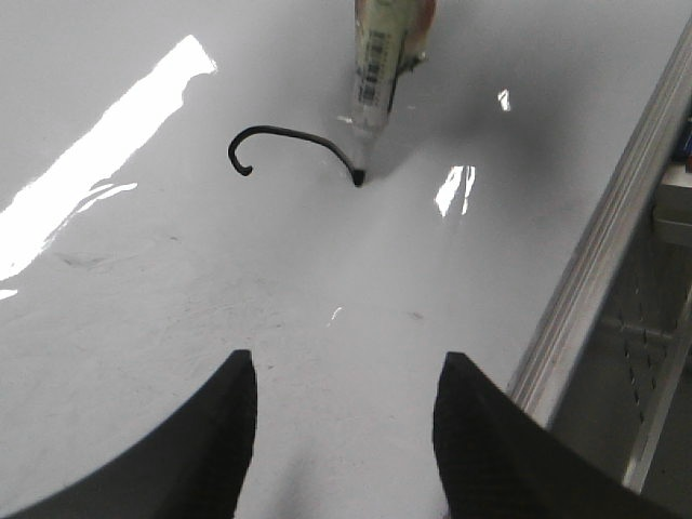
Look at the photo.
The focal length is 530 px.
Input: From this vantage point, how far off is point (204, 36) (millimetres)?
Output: 203 millimetres.
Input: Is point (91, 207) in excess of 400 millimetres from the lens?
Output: No
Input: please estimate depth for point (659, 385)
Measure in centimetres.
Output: That's 57.5 centimetres.
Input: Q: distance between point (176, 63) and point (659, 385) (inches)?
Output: 23.2 inches or so.
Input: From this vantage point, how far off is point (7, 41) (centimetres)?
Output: Around 18.3 centimetres.
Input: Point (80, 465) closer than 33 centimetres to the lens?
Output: Yes
